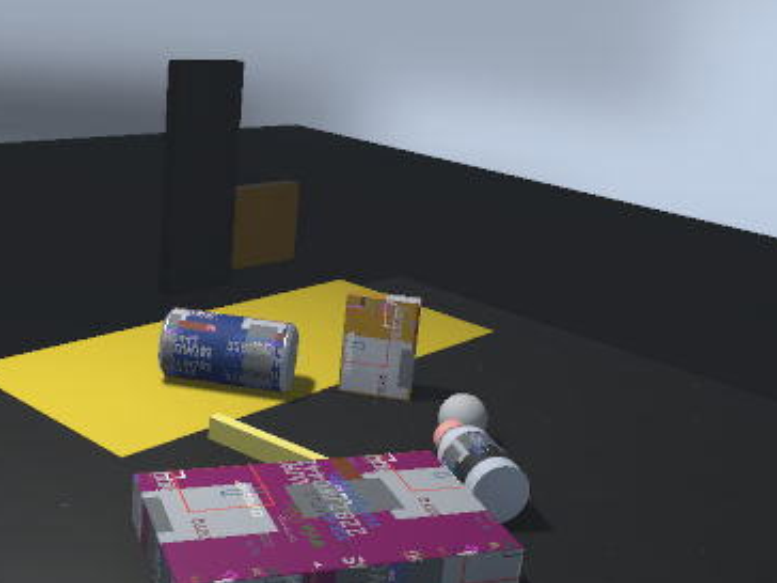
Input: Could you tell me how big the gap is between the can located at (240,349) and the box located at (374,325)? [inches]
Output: 1.7in.
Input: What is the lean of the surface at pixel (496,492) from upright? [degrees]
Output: 0°.
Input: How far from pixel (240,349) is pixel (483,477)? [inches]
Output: 11.3in.
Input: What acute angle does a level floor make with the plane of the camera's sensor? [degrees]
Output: 73°.
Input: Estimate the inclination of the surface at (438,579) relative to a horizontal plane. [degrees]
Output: 90°.
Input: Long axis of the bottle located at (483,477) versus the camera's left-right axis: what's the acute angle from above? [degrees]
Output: 72°.
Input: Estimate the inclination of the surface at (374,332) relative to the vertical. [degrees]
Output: 0°.
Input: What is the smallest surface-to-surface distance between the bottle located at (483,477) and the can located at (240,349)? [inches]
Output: 6.5in.
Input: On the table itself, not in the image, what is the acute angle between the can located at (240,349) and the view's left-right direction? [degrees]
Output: 6°.
